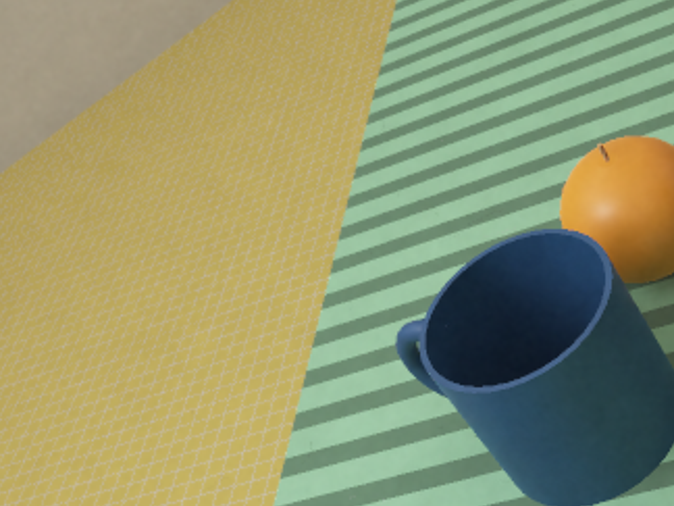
Q: I need the actual distance from point (558, 317) to point (652, 340), not the on-screen one. Answer in cm. Write numbers in words.
A: six centimetres
Q: Is the camera closer to point (352, 134) than to the mug located at (577, 400)?
A: no
Q: Compute the norm of the vector from point (94, 209) to the mug located at (577, 400). Answer in cm. Write numbers in words.
A: two hundred fifty-three centimetres
Q: How far is point (585, 373) located from point (352, 134), in cm? Write numbers in words.
A: two hundred five centimetres
